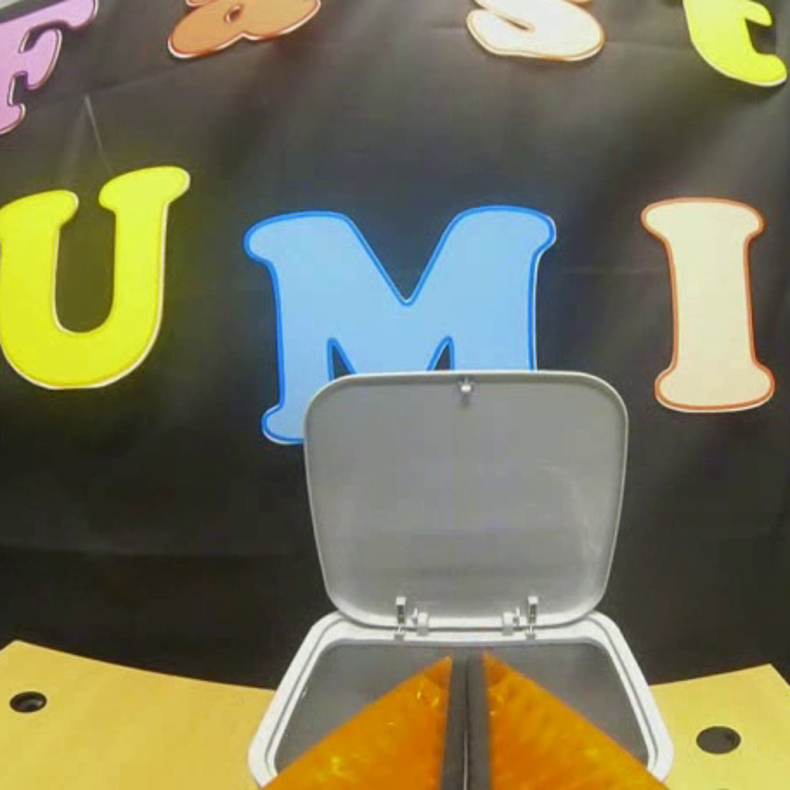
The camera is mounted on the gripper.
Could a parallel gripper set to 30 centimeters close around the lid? yes
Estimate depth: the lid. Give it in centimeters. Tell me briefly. The estimated depth of the lid from the camera is 33.1 centimeters.
